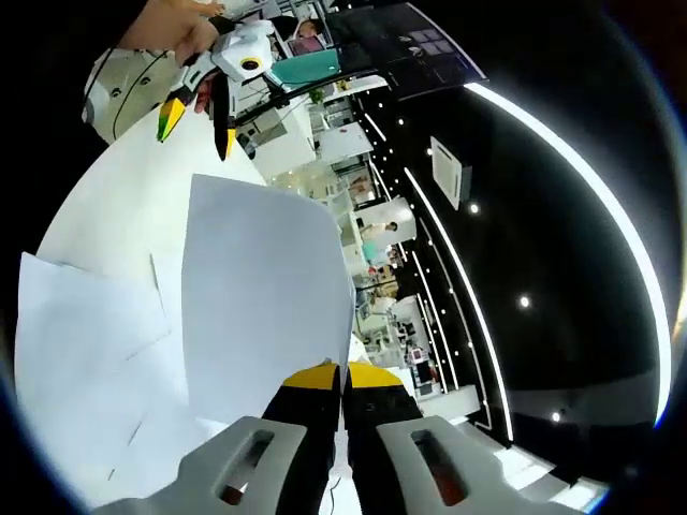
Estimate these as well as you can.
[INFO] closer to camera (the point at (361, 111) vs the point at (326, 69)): the point at (326, 69)
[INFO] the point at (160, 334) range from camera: 21 cm
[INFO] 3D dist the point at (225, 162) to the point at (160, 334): 44 cm
